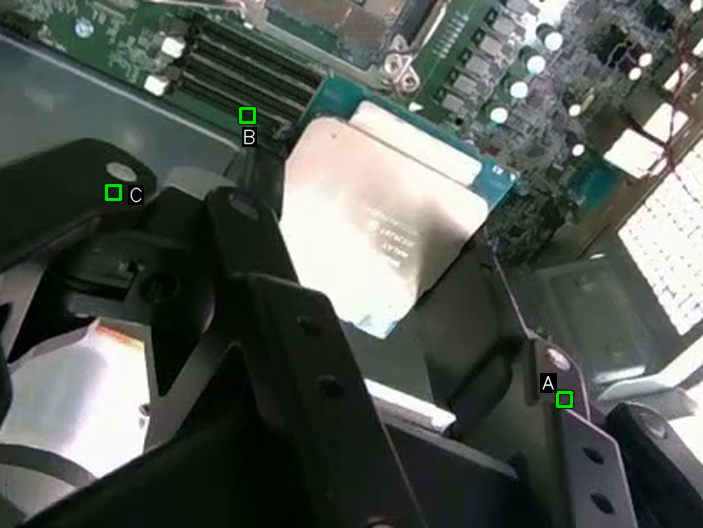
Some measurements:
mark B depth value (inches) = 13.2
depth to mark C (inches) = 3.9
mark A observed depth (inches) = 4.3
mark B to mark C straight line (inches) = 9.6
